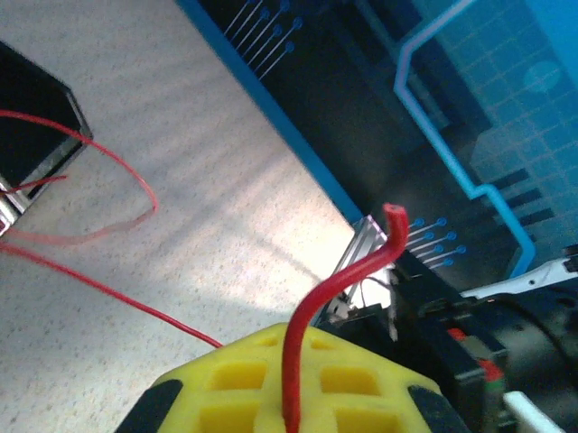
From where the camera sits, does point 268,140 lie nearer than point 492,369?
No
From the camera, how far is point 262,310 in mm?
About 496 millimeters
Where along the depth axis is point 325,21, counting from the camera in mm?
About 598 millimeters
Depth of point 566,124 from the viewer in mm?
About 528 millimeters
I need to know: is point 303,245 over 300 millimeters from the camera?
Yes
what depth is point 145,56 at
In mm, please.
About 535 millimeters
